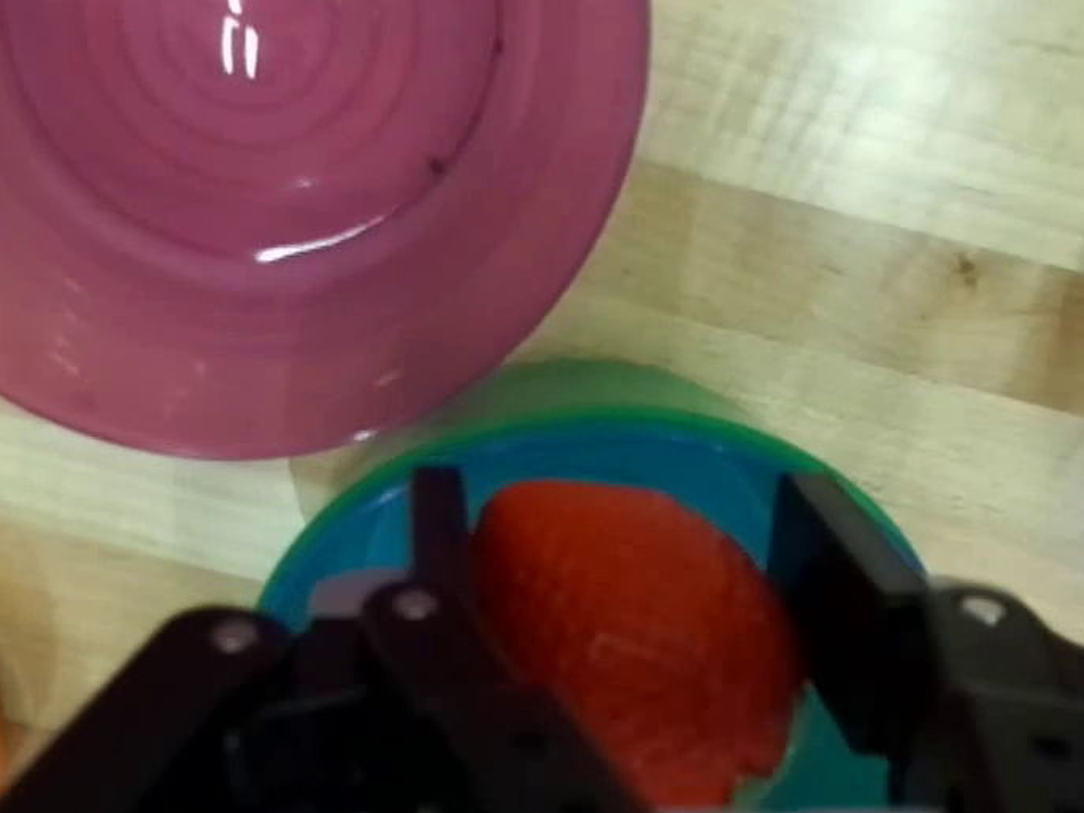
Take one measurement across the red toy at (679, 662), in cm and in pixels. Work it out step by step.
Physical span ≈ 4.8 cm
Endpoints: (507, 488), (778, 762)
Span in pixels = sqrt((778 - 507)^2 + (762 - 488)^2) = 385 px
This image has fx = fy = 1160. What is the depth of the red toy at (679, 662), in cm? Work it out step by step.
Distance from the camera = focal length * physical span / span in pixels = 1160 * 4.8 / 385 = 14.5 cm
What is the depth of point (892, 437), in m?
0.23
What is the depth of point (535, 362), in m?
0.22
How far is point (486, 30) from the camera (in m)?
0.19
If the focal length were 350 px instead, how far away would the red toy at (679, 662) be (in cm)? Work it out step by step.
Distance from the camera = focal length * physical span / span in pixels = 350 * 4.8 / 385 = 4.4 cm
